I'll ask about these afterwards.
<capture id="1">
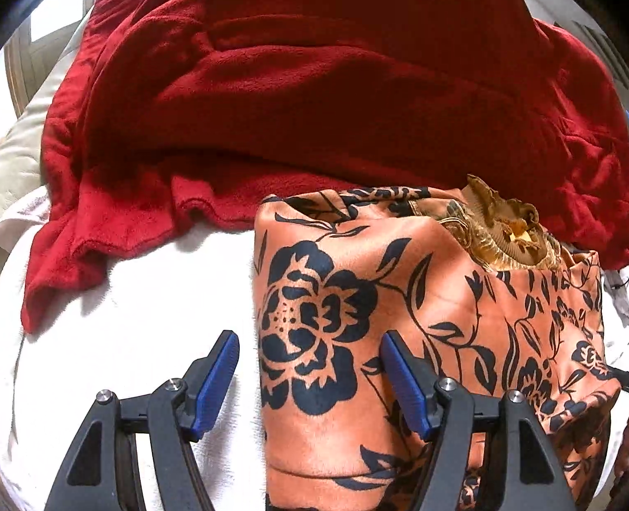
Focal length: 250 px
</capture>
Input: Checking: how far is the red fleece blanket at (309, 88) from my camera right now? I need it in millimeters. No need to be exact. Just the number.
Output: 170
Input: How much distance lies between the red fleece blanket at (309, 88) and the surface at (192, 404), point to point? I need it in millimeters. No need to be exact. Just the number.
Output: 212
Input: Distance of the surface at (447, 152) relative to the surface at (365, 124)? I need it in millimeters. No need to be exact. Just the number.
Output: 84
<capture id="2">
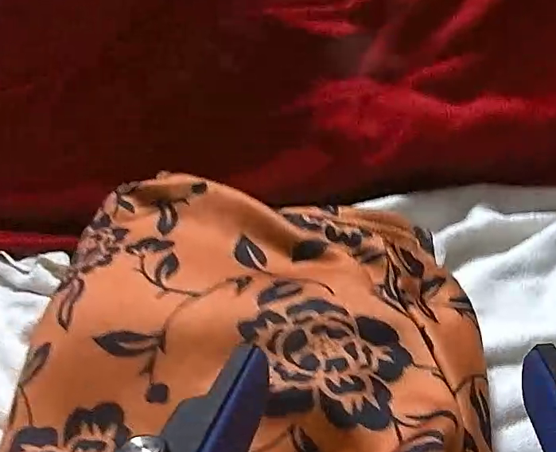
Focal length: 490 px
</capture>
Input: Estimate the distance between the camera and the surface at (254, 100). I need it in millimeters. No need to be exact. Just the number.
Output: 418
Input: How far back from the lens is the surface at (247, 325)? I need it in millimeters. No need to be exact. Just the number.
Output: 222
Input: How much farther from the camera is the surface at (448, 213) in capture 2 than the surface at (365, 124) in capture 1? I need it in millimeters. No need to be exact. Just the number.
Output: 171
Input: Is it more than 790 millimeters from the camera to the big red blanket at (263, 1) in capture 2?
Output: No.
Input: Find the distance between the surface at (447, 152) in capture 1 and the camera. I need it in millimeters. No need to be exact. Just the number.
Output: 204
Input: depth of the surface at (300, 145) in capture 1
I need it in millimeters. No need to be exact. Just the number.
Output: 199
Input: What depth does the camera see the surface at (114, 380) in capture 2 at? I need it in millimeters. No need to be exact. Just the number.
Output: 209
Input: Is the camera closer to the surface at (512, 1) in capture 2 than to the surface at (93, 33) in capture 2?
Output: Yes.
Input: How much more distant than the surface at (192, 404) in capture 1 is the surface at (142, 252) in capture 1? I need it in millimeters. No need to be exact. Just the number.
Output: 91
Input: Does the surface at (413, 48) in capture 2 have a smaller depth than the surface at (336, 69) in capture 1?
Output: No.
